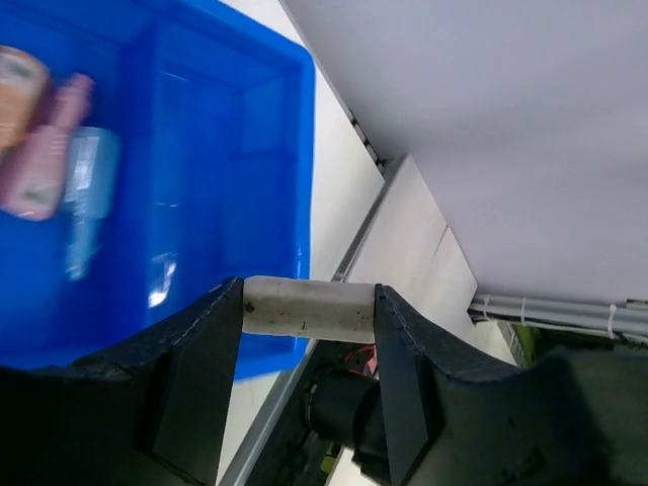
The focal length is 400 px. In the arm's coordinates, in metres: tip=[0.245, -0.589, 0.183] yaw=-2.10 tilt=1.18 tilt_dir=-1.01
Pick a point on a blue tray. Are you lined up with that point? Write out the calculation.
Blue tray: at (206, 95)
Spot straight below the gripper: (307, 291)
Gap right in the image ≈ 0.040 m (measured parallel to the ground, though from here the point appears left of the landing spot)
Gap up in the image ≈ 0.134 m
Image right, in the arm's axes = (cos(yaw), sin(yaw)) = (cos(-2.10), sin(-2.10)) = (-0.505, -0.863)
Image up, in the arm's axes = (-sin(yaw), cos(yaw)) = (0.863, -0.505)
Move = gap right × image right + gap up × image up = 0.040 × (-0.505, -0.863) + 0.134 × (0.863, -0.505) = (0.095, -0.102) m
New position = tip + move = (0.245, -0.589) + (0.095, -0.102) = (0.340, -0.691) m
Length of the move = √(0.095² + (-0.102)²) = 0.139 m
Lined up (within 0.02 m)? 0.139 ≥ 0.02, so no
